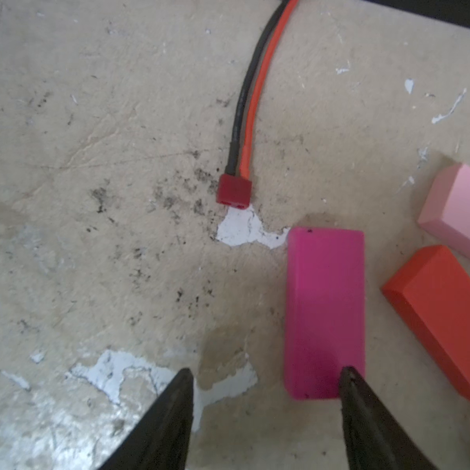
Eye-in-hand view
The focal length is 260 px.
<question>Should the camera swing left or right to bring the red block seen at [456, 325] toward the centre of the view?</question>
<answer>right</answer>
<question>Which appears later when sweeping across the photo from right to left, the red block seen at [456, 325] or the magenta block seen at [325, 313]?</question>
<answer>the magenta block</answer>
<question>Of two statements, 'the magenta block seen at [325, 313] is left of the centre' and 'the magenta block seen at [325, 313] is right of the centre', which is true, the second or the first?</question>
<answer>the second</answer>
